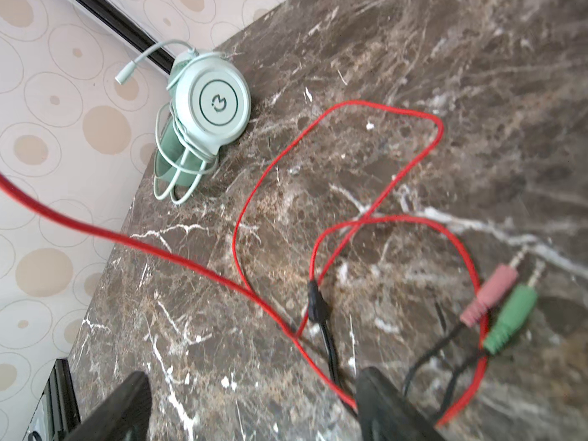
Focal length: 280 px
- If the robot kept only the left half of the image, would the green plug located at (516, 310) still be visible?
[A] yes [B] no
- B
- Does a tool sliding straight from the green plug located at (516, 310) to the mint headphones move toward the image's right edge?
[A] yes [B] no
- B
- Were the pink plug located at (502, 281) swapped with the mint headphones, would the pink plug located at (502, 281) move toward the left side of the frame?
[A] no [B] yes
- B
- In a depth map where nearer surfaces are rendered brighter, which of the mint headphones or the green plug located at (516, 310) would appear brighter?
[A] the green plug [B] the mint headphones
- A
- If a ripple spread out evenly in all directions from the camera, which object would it pass second, the mint headphones or the green plug located at (516, 310)?
[A] the mint headphones [B] the green plug
- A
- Scanning the photo bottom row first and moving up, which gets encountered later, the mint headphones or the green plug located at (516, 310)?
[A] the mint headphones [B] the green plug
- A
